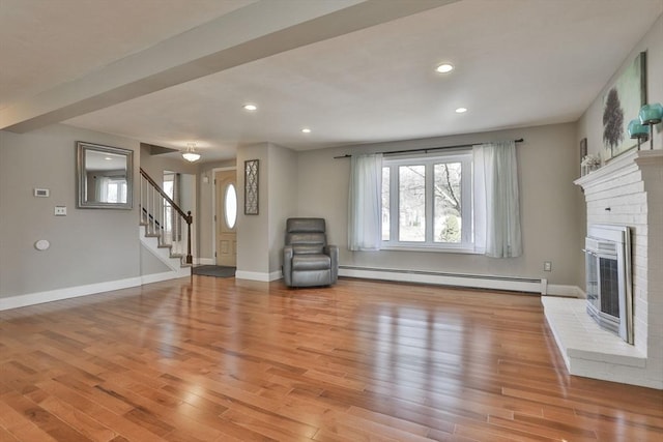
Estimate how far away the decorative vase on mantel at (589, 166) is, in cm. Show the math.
Edges: (587, 154), (587, 174)
Physical size ≈ 19.4 cm
Size in the image = 174 − 154 = 20 px
Focal length ≈ 340 px
Depth = focal length × physical size ÷ size in the image = 340 × 19.4 ÷ 20 = 329.8 cm
